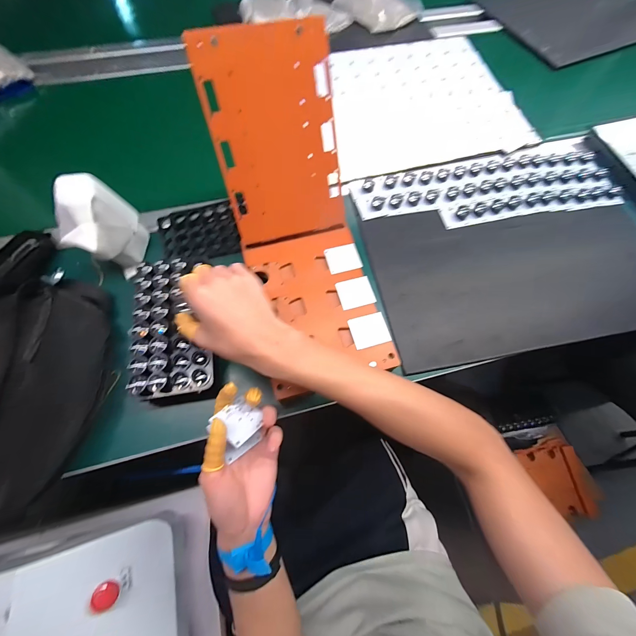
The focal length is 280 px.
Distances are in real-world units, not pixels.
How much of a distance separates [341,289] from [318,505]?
427 millimetres

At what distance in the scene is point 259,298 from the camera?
30.5 centimetres

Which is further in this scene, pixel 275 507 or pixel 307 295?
pixel 275 507

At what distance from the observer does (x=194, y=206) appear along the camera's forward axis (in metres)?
0.502

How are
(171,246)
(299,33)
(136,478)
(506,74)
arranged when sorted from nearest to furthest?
(299,33)
(171,246)
(136,478)
(506,74)

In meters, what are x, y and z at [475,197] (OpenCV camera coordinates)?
(0.286, -0.218, 0.514)

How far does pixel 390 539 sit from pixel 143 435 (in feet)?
1.375

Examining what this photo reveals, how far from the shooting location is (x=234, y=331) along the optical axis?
0.926 feet

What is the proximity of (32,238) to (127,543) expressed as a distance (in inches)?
18.99

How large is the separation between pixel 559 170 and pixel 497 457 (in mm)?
556

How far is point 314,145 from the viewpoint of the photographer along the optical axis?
1.264ft

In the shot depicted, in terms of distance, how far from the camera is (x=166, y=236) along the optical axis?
0.475 meters

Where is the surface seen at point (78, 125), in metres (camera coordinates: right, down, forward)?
(-0.558, -0.447, 0.660)

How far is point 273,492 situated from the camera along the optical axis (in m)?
0.314

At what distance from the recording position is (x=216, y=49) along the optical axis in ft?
1.032

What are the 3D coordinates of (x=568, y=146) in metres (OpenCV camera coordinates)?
(0.522, -0.357, 0.591)

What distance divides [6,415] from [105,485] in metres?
0.262

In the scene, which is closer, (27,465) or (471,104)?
(27,465)

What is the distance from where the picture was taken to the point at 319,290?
0.413 meters

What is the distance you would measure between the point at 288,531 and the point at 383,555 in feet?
0.591

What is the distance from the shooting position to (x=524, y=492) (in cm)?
25.5

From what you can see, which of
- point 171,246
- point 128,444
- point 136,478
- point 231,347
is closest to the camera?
point 231,347

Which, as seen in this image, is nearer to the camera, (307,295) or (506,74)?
(307,295)
